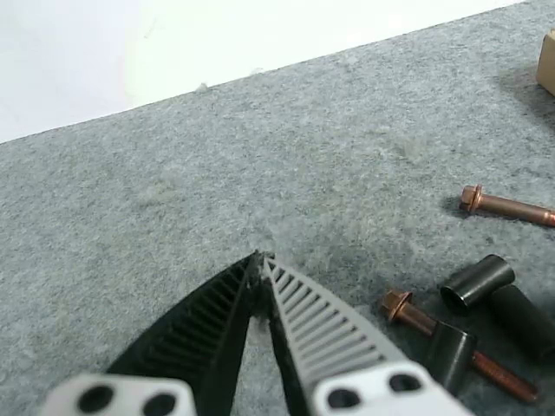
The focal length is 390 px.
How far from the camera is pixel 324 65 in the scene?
1.359 ft

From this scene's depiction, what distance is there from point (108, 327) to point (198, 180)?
13.1 cm

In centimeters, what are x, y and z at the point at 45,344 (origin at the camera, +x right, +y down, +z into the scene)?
(-13.9, 8.2, 23.5)

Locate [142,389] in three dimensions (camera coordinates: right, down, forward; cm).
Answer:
(-2.5, 3.3, 7.2)

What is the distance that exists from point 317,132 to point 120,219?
175 millimetres

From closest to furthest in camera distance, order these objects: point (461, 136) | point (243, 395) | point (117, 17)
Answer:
point (243, 395)
point (461, 136)
point (117, 17)

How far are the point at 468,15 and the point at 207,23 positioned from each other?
283 mm

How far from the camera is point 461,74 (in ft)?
1.156

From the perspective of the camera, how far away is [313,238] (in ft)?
0.826

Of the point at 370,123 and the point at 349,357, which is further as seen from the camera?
the point at 370,123

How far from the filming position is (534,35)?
1.232 feet

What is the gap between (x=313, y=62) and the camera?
1.392 feet

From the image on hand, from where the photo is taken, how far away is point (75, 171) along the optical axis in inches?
14.35

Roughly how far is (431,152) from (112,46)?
0.317 meters

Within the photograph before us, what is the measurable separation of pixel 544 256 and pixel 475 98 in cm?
16.3

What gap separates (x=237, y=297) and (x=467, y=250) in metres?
0.164

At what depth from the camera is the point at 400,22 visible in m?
0.422

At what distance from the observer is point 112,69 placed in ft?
1.322

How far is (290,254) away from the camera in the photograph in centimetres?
24.6

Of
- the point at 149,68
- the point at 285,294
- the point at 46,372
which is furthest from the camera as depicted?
the point at 149,68

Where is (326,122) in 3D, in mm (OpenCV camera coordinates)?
(43, -75, 341)

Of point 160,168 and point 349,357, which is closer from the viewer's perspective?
point 349,357

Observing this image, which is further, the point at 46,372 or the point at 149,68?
the point at 149,68
